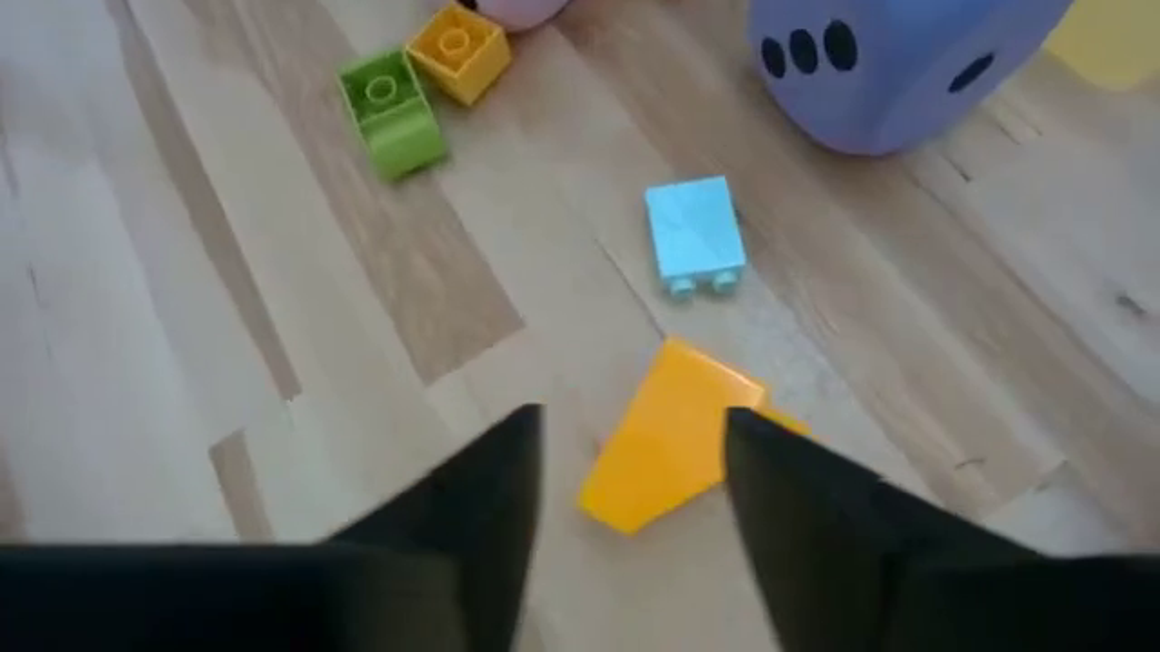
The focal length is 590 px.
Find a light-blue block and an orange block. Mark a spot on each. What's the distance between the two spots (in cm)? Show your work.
Light-blue block: pixel (695, 230), depth ≈ 22.3 cm
Orange block: pixel (675, 451), depth ≈ 18.2 cm
Gap across the image ≈ 7.6 cm
Depth gap = 22.3 - 18.2 = 4.1 cm
Distance = √(gap across the image² + depth gap²) = √(7.6² + 4.1²) = 8.6 cm
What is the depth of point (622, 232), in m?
0.243
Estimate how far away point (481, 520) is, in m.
0.064
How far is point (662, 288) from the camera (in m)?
0.233
